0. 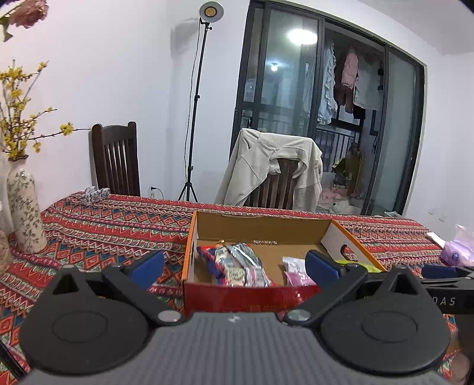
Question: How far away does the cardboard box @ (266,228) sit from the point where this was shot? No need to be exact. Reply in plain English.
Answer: The cardboard box @ (266,228) has a depth from the camera of 490 mm.

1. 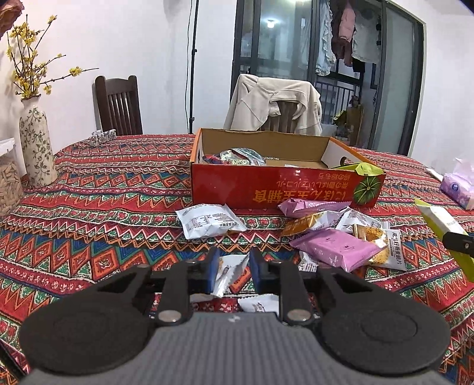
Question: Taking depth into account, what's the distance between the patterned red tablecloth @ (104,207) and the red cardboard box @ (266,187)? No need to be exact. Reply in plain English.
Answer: The patterned red tablecloth @ (104,207) and the red cardboard box @ (266,187) are 250 mm apart.

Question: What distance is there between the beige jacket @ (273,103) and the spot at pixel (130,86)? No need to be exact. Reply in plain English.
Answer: Measured point to point, the beige jacket @ (273,103) and the spot at pixel (130,86) are 792 mm apart.

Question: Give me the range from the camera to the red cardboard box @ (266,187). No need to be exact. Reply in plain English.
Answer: The estimated depth of the red cardboard box @ (266,187) from the camera is 309 mm.

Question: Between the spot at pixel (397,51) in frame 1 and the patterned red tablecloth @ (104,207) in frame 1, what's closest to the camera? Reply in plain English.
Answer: In the comparison between the spot at pixel (397,51) in frame 1 and the patterned red tablecloth @ (104,207) in frame 1, the closer to the camera is the patterned red tablecloth @ (104,207) in frame 1.

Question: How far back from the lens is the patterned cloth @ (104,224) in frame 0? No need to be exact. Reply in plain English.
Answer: In camera coordinates, the patterned cloth @ (104,224) in frame 0 has a depth of 472 mm.

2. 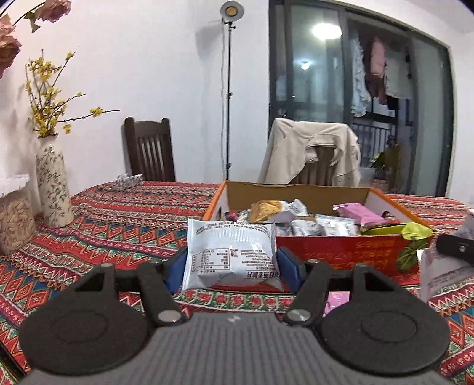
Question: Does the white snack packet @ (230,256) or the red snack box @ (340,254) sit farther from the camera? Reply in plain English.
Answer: Of the white snack packet @ (230,256) and the red snack box @ (340,254), the one sitting further away is the red snack box.

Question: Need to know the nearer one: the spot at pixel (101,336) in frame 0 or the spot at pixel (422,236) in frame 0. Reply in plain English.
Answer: The nearer to the camera, of the spot at pixel (101,336) in frame 0 and the spot at pixel (422,236) in frame 0, is the spot at pixel (101,336) in frame 0.

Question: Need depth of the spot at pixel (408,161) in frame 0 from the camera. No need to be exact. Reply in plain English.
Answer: The depth at the spot at pixel (408,161) in frame 0 is 2124 mm.

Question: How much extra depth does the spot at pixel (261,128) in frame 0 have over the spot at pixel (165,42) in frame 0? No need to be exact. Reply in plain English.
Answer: The front-to-back separation from the spot at pixel (165,42) in frame 0 back to the spot at pixel (261,128) in frame 0 is 715 mm.

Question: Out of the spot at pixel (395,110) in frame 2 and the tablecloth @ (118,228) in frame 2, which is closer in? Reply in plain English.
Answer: Between the spot at pixel (395,110) in frame 2 and the tablecloth @ (118,228) in frame 2, the lens is nearest to the tablecloth @ (118,228) in frame 2.

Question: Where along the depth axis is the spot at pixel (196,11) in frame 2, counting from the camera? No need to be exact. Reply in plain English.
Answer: In camera coordinates, the spot at pixel (196,11) in frame 2 has a depth of 1341 mm.

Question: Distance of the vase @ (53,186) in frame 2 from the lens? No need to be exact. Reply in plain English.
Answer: The distance between the camera and the vase @ (53,186) in frame 2 comes out to 333 mm.

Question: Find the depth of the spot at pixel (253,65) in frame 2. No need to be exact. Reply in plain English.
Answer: The depth at the spot at pixel (253,65) in frame 2 is 1677 mm.

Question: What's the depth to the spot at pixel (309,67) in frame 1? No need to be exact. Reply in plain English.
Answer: Along the camera's viewing axis, the spot at pixel (309,67) in frame 1 is 1799 mm out.

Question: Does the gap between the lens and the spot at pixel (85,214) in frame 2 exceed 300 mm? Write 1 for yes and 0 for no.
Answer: 1

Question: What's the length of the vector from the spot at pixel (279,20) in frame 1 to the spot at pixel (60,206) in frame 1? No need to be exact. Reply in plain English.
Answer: The 3D distance between the spot at pixel (279,20) in frame 1 and the spot at pixel (60,206) in frame 1 comes to 2249 mm.

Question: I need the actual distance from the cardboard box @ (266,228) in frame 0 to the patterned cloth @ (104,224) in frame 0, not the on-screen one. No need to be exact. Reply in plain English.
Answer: A string stretched from the cardboard box @ (266,228) in frame 0 to the patterned cloth @ (104,224) in frame 0 would measure 393 mm.

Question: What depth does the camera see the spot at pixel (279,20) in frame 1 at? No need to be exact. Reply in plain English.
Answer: The picture puts the spot at pixel (279,20) in frame 1 at a depth of 1577 mm.

